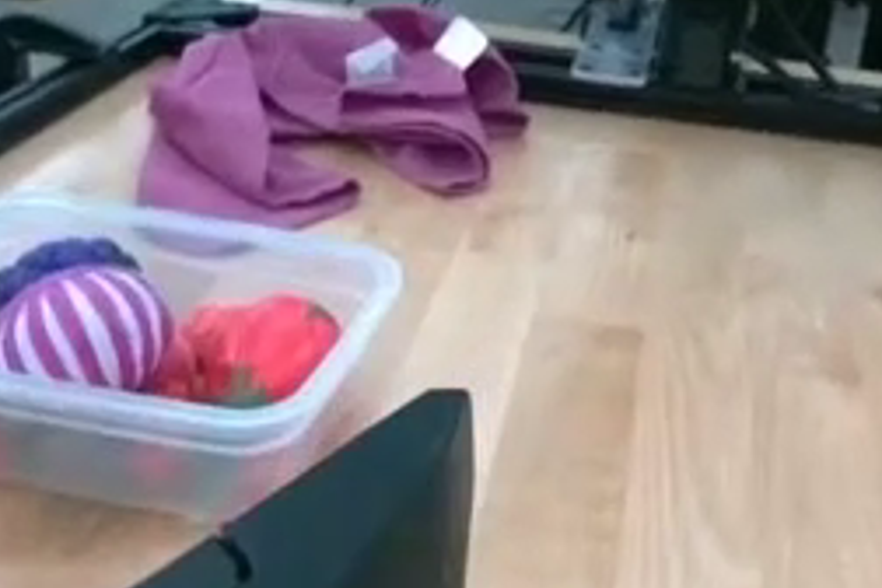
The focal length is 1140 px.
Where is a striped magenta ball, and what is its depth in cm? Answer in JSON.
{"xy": [85, 327], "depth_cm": 34.6}
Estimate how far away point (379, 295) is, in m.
0.396
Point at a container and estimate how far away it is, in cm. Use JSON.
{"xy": [78, 439], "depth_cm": 33.8}
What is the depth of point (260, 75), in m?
0.675
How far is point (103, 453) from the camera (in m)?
0.341
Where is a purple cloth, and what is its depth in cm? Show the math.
Position in the image: (264, 96)
Endpoints: (154, 128), (518, 106)
Span in pixels = √((518 - 154)² + (128 - 106)²) = 365 px
Physical span ≈ 20.9 cm
Depth = focal length × physical span / span in pixels = 1140 × 20.9 / 365 = 65.3 cm
